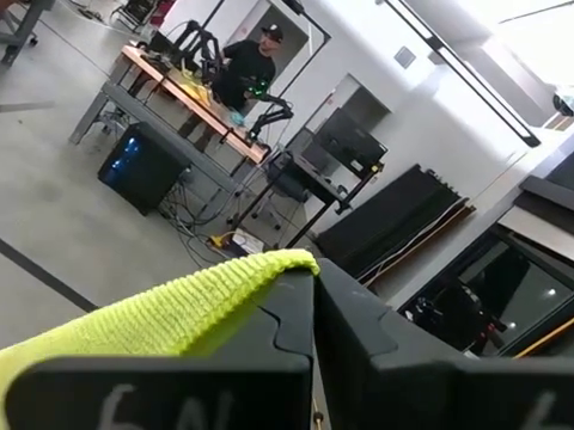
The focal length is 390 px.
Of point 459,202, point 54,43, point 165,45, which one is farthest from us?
point 459,202

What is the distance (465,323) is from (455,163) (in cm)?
319.1

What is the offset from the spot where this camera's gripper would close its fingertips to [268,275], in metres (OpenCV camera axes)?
(-0.008, -0.004, -0.020)

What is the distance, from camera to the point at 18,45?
3048 millimetres

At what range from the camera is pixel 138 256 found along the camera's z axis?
2353 mm

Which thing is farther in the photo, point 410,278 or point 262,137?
point 410,278

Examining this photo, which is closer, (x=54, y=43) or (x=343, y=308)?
(x=343, y=308)

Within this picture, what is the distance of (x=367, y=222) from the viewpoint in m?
4.966

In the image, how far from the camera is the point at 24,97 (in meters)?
2.816

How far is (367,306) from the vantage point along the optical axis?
0.076m

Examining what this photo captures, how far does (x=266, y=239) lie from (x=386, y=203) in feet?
6.226

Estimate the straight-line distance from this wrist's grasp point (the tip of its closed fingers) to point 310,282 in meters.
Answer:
0.022

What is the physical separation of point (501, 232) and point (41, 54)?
214.27 inches

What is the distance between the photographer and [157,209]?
296.6cm

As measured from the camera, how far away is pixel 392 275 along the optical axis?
491.1 centimetres

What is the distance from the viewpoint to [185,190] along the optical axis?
319.1 centimetres

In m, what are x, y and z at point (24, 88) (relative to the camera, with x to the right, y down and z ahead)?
(-2.079, -0.998, 2.911)

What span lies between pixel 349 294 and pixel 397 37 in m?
4.939

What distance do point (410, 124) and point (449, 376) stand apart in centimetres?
500.8

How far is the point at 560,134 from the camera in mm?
4441

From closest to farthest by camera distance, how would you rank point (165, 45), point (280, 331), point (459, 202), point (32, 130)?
point (280, 331)
point (32, 130)
point (165, 45)
point (459, 202)

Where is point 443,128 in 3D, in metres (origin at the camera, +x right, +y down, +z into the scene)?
(1.856, -1.036, 4.724)

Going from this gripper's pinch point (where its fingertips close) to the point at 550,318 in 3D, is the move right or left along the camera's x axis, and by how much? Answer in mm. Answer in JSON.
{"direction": "right", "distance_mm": 2419}

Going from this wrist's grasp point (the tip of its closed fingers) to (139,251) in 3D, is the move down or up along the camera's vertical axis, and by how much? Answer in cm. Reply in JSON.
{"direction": "down", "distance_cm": 21.3}

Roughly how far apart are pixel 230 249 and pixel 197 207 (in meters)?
0.452

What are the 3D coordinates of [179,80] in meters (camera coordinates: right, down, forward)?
(-0.788, -0.987, 2.787)

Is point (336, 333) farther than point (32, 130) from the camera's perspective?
No
